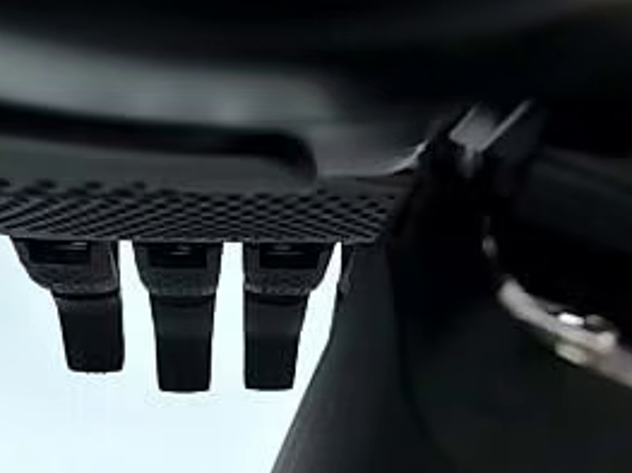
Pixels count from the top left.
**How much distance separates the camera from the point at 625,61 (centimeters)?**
The depth is 5.9 centimeters.

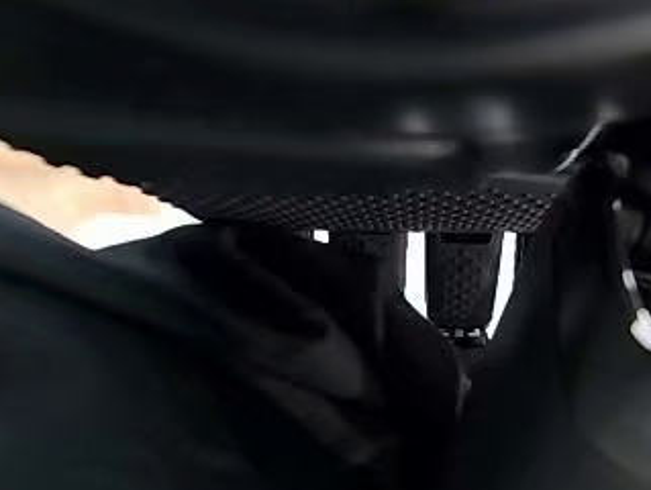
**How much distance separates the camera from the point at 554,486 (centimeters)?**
The depth is 6.2 centimeters.

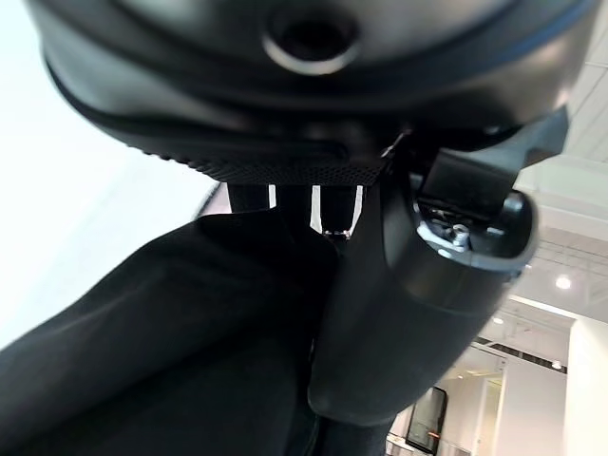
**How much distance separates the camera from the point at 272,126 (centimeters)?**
The depth is 5.9 centimeters.

